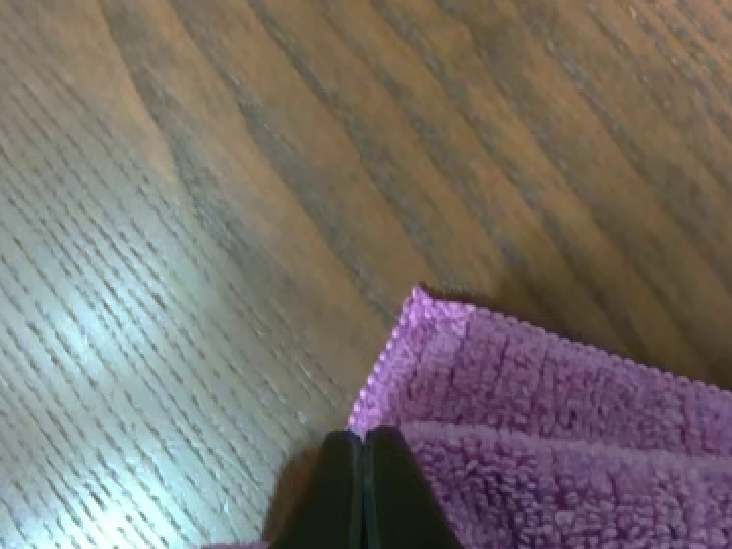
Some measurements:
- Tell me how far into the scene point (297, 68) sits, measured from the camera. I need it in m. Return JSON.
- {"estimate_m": 0.138}
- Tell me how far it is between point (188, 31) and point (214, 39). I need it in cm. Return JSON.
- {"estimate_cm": 0.6}
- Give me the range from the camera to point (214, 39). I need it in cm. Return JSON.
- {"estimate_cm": 14.0}
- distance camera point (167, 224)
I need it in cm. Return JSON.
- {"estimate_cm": 14.1}
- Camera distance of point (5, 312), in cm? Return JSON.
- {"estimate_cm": 14.6}
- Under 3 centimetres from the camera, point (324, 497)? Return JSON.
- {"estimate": false}
